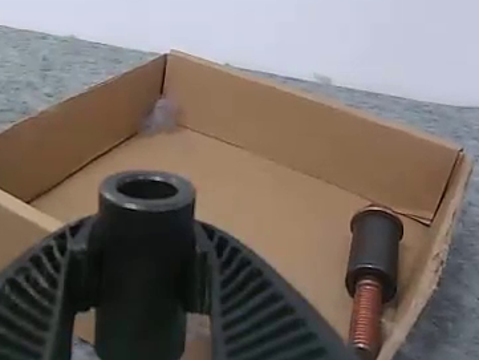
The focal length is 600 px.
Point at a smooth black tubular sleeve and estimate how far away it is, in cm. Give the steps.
Position in the image: (145, 282)
Endpoints: (100, 269), (191, 274)
Span in pixels = sqrt((191 - 100)^2 + (274 - 269)^2) = 91 px
Real span: about 1.8 cm
Depth = focal length * real span / span in pixels = 600 * 1.8 / 91 = 11.9 cm
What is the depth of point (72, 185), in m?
0.272
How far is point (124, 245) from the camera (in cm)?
11.2
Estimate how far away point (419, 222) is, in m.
0.275
